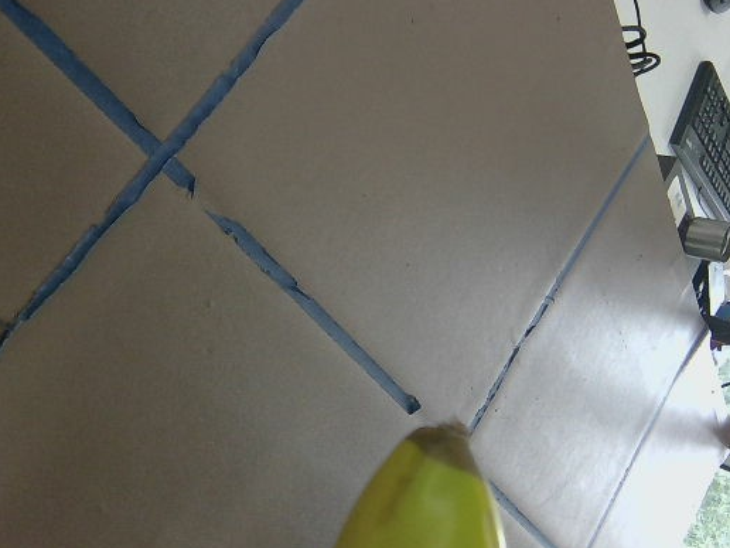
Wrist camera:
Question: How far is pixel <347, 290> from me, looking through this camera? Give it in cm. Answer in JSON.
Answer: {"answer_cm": 45.1}

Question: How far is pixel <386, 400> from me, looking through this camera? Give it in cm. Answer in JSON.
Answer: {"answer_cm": 51.0}

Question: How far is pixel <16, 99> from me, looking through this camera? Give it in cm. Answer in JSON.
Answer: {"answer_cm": 27.7}

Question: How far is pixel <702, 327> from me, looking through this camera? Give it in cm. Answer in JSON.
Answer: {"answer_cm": 98.7}

